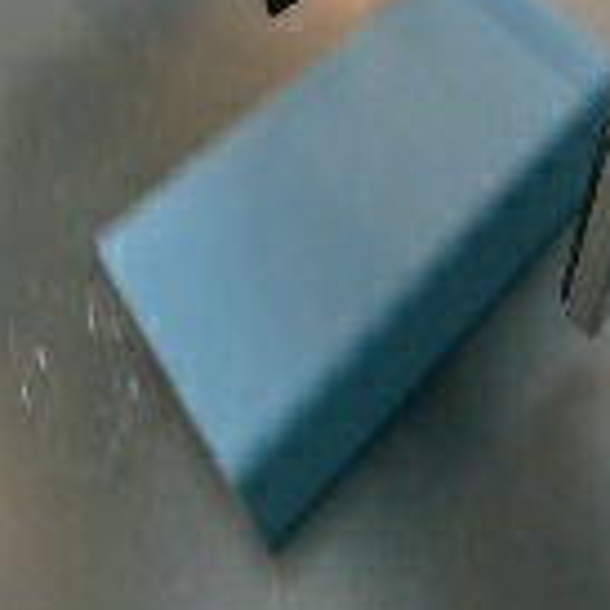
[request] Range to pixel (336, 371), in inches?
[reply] 4.8 inches
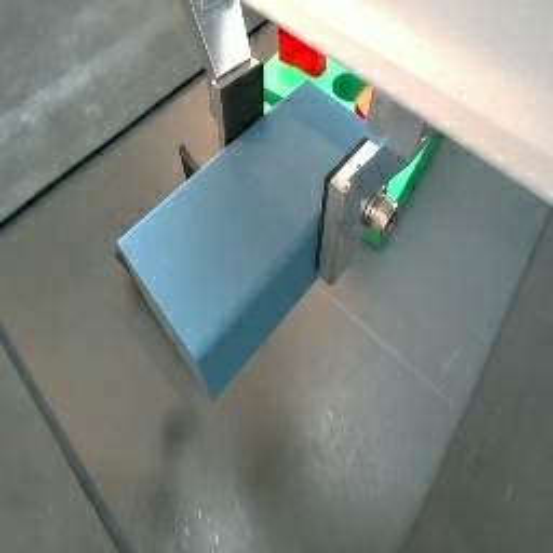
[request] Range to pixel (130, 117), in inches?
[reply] 19.1 inches
